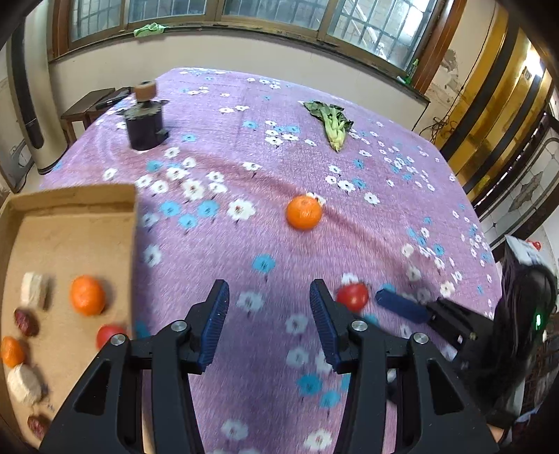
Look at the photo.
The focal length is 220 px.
> Compare the spot at [129, 124] with the spot at [323, 166]: which one is closer to the camera?
spot at [129, 124]
> Figure out whether the spot at [224, 308] or the spot at [350, 66] is nearer the camera.
spot at [224, 308]
> So how far away from us is the spot at [284, 82] in this picture (mm)? A rough figure will do. Just the number.
499
> Which one is more distant from the lens: the spot at [232, 409] or the spot at [276, 175]?
spot at [276, 175]
> Roughly how far is the spot at [276, 175] from the spot at [129, 124] in the actual scene (mm)? A rough figure will do. Just the number.
209
> Between the spot at [224, 308] and the spot at [232, 409], how far is it (mm)? A rough figure will do. Just the number.
97
> How far is the spot at [284, 82] from the spot at [350, 66] (mm)? A rough figure will do. Just the number.
750
